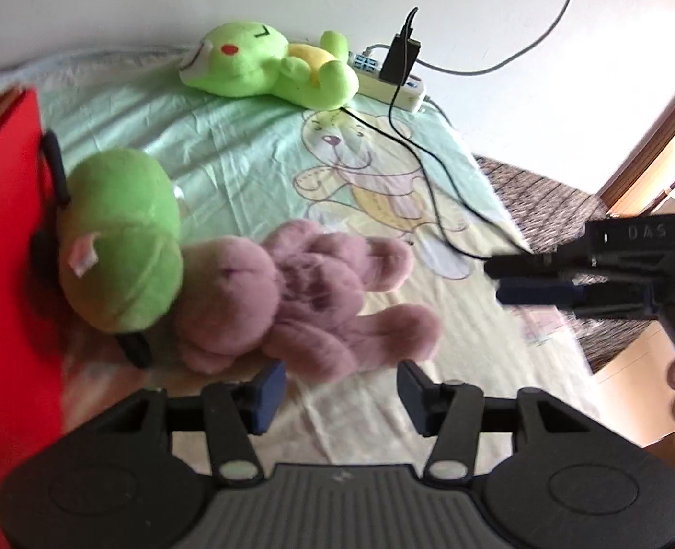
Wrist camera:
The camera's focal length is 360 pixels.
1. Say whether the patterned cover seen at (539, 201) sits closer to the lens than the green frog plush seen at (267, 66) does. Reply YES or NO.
NO
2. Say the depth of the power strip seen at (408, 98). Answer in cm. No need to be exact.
43 centimeters
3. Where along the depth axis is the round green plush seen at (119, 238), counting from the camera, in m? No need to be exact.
0.12 meters
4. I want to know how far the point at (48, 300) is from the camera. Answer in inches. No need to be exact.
5 inches
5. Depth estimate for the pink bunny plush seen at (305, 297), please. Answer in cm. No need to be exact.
17 centimeters
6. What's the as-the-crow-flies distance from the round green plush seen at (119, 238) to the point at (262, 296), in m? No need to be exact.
0.07 meters
